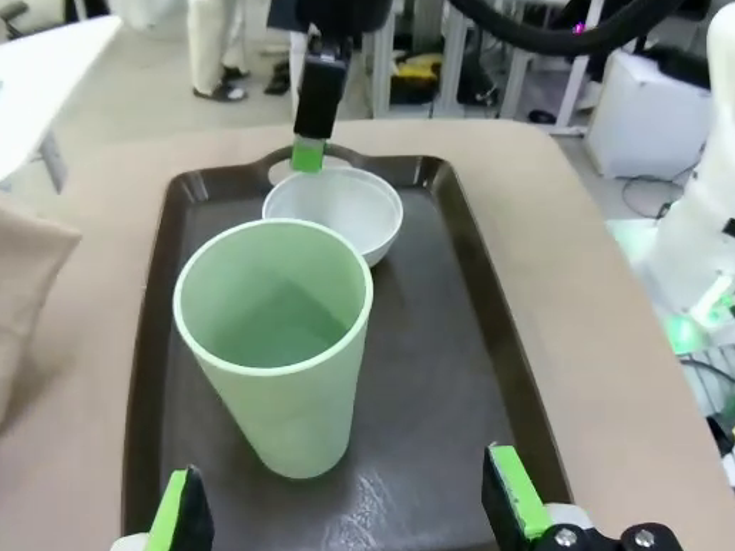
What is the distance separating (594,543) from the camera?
90 millimetres

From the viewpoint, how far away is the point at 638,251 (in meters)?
0.669

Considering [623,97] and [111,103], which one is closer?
[623,97]

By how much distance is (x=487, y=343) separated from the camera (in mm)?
398

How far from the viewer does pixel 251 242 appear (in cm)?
25.1

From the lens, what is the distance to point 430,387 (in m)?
0.373

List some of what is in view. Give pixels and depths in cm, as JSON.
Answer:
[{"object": "sage green tumbler", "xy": [274, 339], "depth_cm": 30.6}]

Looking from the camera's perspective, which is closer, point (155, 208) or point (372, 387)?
point (372, 387)

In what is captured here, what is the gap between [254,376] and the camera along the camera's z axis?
0.634ft

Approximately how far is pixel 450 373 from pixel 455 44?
1.792 meters

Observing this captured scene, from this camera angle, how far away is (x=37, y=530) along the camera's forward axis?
0.930 feet

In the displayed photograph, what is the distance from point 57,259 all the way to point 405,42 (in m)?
2.284

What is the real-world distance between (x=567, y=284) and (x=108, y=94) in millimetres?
2666

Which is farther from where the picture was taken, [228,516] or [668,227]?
[668,227]

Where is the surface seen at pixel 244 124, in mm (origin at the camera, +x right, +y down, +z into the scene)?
(-541, -662, 2163)

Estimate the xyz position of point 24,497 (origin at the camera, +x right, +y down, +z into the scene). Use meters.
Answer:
(-0.255, 0.160, 0.298)

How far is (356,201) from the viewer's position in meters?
0.452

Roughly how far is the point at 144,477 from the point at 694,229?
0.622m
